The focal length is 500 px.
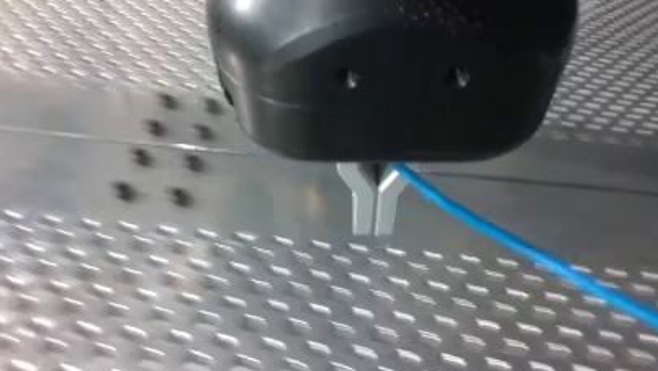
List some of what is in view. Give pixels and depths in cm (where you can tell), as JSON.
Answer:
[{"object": "blue cable", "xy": [526, 254]}, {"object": "perforated table", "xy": [148, 314], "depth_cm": 22.5}]

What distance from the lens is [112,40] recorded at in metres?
0.40

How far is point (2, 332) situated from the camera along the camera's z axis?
214mm

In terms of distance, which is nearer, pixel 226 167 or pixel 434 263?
pixel 434 263

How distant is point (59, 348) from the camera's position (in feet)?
0.69

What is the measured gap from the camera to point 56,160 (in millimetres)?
295

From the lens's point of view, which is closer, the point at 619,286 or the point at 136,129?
the point at 619,286

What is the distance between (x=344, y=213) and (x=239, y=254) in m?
0.07

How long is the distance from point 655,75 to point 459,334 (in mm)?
354

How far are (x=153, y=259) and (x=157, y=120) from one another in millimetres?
118

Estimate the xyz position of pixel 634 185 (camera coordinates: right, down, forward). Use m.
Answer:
(0.201, 0.000, 0.325)

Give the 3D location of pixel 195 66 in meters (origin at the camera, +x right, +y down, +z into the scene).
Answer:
(-0.102, -0.091, 0.386)

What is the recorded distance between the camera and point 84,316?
0.22 m

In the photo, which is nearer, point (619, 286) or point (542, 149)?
point (619, 286)

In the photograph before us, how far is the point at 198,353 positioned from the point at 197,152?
13.7cm

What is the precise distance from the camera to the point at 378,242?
269 mm

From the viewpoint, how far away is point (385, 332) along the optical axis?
228mm

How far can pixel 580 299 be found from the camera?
0.824ft
